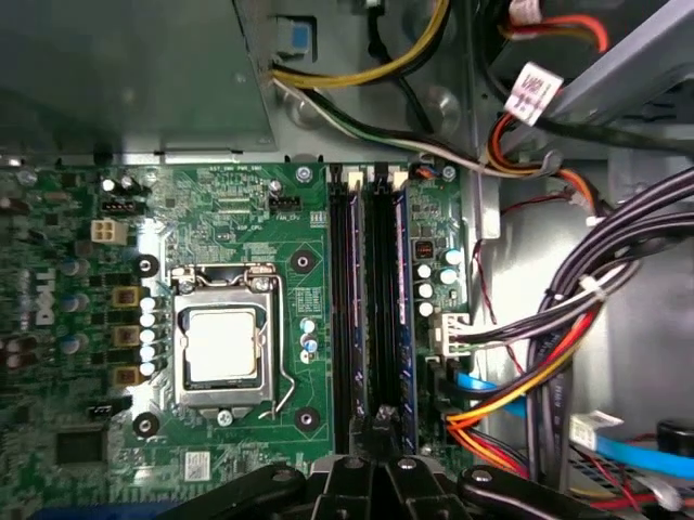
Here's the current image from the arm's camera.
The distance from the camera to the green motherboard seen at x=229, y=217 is 8.2 inches.
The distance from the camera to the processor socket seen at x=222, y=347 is 7.8 inches.
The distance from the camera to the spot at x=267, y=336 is 7.9 inches.
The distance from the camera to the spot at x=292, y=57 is 9.0 inches.
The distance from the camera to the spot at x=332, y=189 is 8.2 inches.
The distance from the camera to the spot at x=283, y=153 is 8.8 inches.
